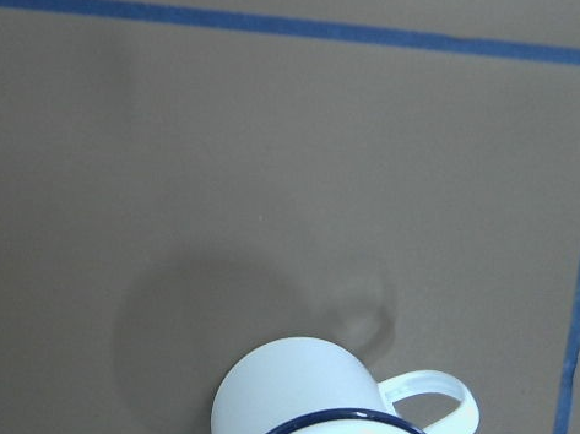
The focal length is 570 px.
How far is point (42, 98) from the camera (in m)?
0.306
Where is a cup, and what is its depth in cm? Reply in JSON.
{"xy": [298, 389], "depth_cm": 26.9}
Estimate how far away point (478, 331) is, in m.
0.338
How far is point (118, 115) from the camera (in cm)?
31.0
